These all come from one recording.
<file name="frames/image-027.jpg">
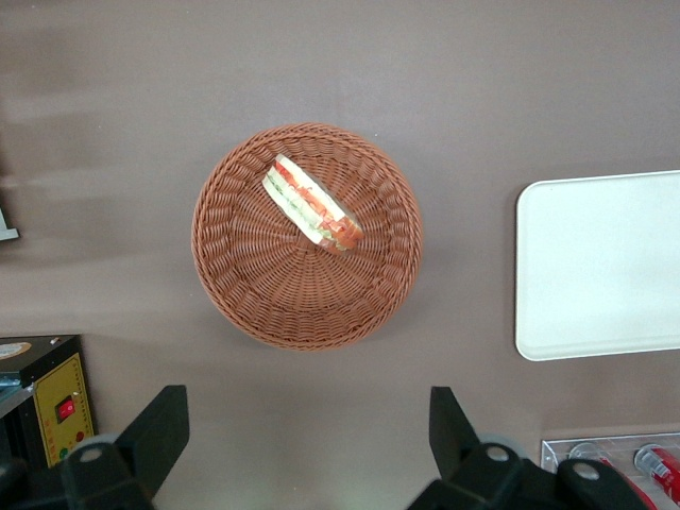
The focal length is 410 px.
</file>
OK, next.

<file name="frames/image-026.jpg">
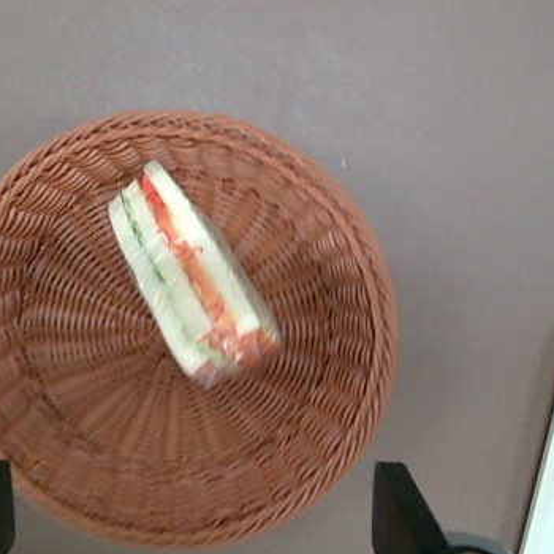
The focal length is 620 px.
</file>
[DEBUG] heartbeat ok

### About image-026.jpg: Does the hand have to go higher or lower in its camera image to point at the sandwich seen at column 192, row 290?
The gripper should go up.

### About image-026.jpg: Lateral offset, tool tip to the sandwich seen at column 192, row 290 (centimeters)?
1.4 cm to the left, more or less.

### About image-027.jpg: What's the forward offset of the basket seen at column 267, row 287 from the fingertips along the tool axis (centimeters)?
I'd say 41.2 cm.

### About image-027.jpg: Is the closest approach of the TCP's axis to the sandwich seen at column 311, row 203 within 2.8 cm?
nope

